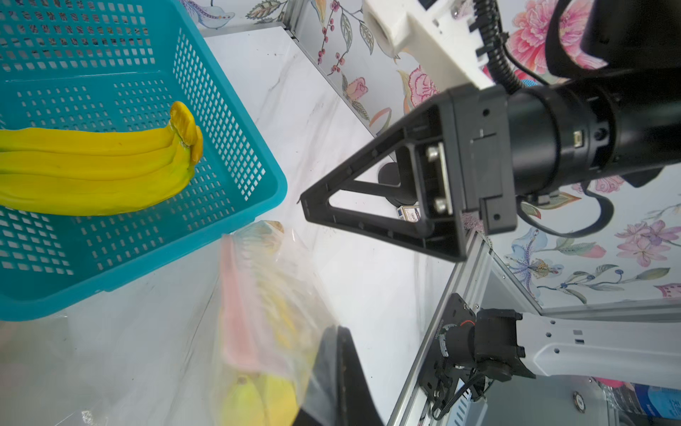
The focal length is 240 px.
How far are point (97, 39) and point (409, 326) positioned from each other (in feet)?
2.11

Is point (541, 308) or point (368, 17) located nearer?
point (368, 17)

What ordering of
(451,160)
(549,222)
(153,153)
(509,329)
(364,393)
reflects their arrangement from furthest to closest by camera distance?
(549,222)
(509,329)
(153,153)
(451,160)
(364,393)

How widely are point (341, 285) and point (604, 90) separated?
36.7cm

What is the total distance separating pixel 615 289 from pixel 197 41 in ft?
3.04

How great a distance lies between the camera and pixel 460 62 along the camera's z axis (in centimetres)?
13.1

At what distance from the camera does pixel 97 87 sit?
0.35 metres

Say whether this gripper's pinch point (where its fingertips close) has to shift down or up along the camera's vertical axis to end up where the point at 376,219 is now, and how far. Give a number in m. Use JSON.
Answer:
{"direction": "up", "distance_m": 0.045}

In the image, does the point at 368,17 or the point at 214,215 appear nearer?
the point at 368,17

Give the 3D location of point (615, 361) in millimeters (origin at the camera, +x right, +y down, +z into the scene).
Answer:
(316, 164, 271)

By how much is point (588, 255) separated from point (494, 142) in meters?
0.67

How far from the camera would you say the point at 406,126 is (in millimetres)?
100

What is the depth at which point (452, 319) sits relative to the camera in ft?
1.59

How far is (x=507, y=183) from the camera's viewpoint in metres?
0.10

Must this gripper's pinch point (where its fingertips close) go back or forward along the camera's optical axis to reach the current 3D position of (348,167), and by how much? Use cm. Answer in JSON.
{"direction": "forward", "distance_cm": 1.9}

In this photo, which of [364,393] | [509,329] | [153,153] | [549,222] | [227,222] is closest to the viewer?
[364,393]

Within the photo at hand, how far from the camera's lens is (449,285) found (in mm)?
531

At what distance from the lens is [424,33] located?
0.13 metres

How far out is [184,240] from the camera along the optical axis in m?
0.24

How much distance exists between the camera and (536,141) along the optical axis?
0.12 m

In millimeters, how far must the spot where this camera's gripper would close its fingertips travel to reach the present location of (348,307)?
327

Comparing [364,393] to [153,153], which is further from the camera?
[153,153]

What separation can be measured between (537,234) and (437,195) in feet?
2.11

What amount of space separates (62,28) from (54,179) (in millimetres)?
223

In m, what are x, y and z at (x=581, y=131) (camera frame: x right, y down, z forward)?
(0.120, -0.034, 0.117)

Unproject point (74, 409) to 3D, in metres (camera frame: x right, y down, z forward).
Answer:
(-0.256, 0.184, 0.232)

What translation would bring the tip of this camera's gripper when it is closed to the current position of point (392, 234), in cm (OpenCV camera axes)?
(2.6, -3.9, 1.8)
